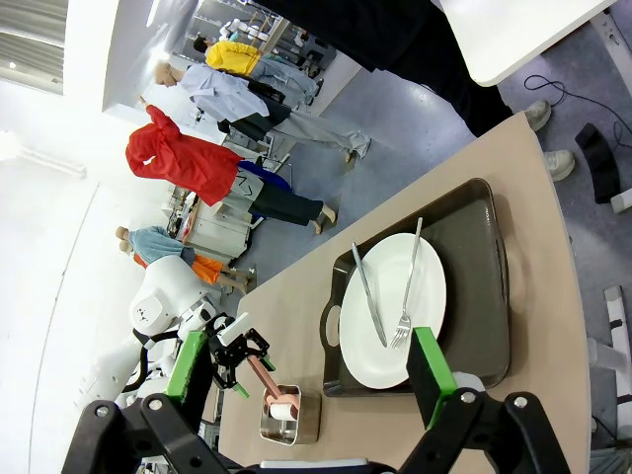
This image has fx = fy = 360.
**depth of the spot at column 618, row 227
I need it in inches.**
approximately 36.1 in

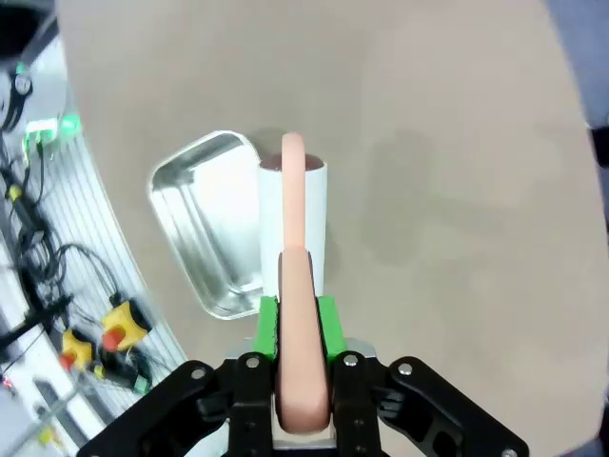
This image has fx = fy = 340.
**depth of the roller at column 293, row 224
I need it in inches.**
approximately 6.5 in

